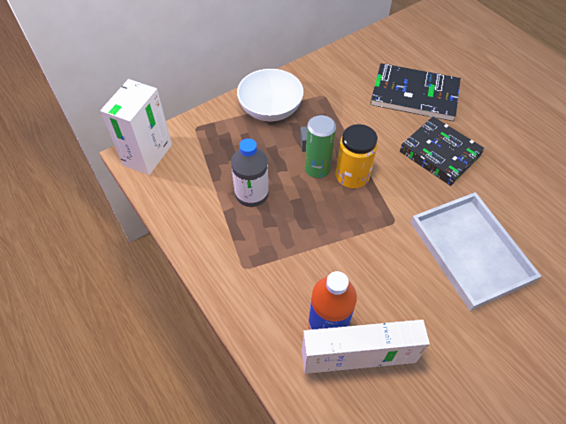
The estimated depth of the can at (319,146) from the camera is 0.94 m.
From the lens, the book at (416,92) is about 1.14 m away.
Measured point to point, the bowl at (270,94) and the spot at pixel (295,329) are 0.56 m apart.
The camera is separated from the tray at (474,251) by 0.93 m.
